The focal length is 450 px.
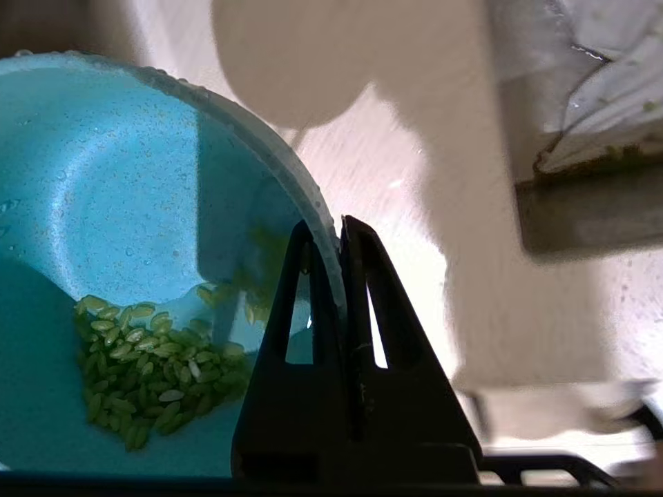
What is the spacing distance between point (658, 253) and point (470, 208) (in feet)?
0.414

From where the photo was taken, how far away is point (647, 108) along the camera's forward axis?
0.302m

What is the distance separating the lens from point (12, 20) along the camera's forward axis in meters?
0.311

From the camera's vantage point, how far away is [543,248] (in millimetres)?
327

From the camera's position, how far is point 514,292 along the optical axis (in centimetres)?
33.5

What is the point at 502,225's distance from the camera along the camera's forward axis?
1.052ft

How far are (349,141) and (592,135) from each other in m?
0.160

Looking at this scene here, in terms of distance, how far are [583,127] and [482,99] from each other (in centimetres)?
7.1

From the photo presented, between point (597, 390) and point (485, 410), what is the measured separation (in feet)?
0.263

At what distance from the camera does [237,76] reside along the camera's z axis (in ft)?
1.044

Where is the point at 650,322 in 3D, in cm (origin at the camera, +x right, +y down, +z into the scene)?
(21.9, 5.1, 32.6)

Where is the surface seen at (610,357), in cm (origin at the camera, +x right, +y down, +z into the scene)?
(19.8, 7.8, 33.6)

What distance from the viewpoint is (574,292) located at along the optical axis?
0.331 m

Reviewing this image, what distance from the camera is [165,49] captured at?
316 mm

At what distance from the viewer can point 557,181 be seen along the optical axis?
31.9 centimetres

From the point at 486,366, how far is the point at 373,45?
0.815ft

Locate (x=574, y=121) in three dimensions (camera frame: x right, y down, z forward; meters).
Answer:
(0.159, -0.084, 0.308)

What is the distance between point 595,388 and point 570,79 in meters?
0.223
